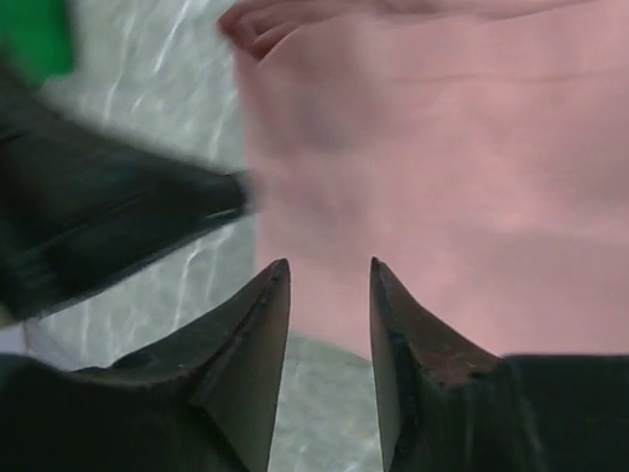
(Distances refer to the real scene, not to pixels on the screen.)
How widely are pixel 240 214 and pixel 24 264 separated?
0.076 meters

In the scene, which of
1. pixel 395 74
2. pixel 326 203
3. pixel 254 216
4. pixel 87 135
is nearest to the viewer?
pixel 87 135

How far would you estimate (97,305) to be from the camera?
0.560m

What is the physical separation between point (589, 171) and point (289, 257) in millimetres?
175

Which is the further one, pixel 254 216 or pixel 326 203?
pixel 254 216

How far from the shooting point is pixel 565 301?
0.212 metres

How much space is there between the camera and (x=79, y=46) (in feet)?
1.424

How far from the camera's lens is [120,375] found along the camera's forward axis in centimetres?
6.5

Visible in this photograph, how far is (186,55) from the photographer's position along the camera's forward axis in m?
0.345

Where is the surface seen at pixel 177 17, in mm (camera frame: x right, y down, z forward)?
(-96, -154, 340)

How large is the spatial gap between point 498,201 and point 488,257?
2.8 centimetres

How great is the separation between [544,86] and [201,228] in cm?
14.5

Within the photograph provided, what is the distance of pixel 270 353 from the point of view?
4.73 inches

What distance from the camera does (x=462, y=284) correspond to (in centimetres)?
23.3

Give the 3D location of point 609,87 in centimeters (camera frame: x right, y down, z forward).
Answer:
(10.9, -5.5, 16.9)

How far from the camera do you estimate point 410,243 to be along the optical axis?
0.244 meters

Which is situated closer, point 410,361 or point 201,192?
point 410,361

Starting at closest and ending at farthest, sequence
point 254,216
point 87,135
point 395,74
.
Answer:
point 87,135 → point 395,74 → point 254,216

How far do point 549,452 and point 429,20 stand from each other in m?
0.196

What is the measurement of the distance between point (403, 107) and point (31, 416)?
0.668 ft

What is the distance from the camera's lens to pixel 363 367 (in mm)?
317

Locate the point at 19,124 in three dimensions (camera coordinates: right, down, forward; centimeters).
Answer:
(-9.9, -3.8, 16.7)
